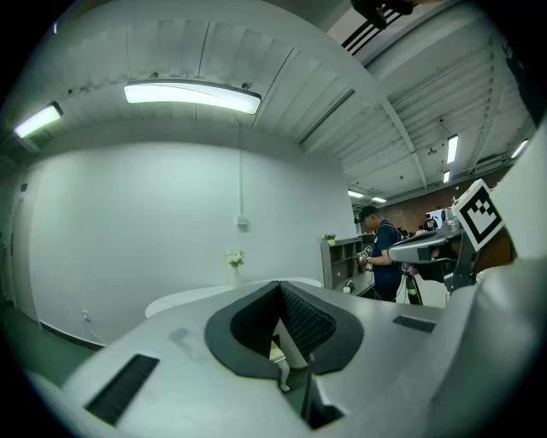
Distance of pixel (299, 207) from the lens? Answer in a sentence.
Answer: Measured from the camera, pixel (299, 207) is 61.5 in away.
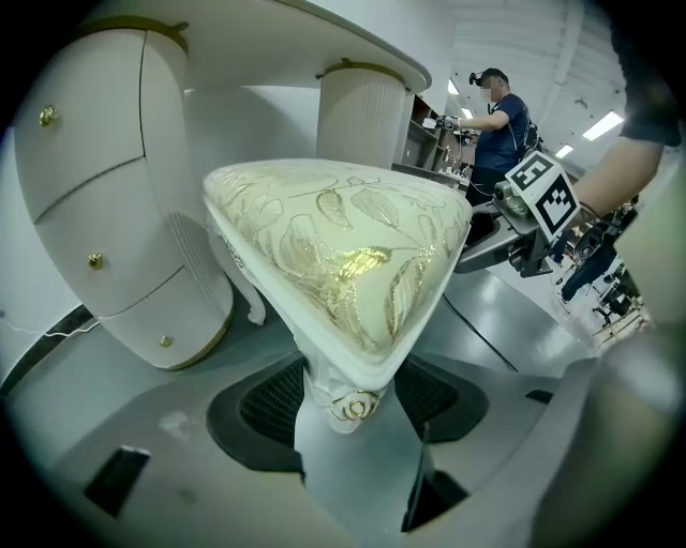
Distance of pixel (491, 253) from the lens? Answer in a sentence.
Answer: Measured from the camera, pixel (491, 253) is 5.9 in away.
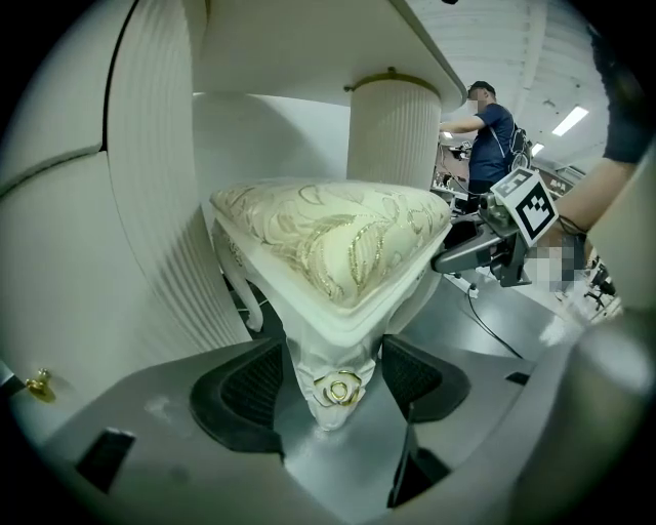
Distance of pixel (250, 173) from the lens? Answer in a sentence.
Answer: Measured from the camera, pixel (250, 173) is 18.8 in away.
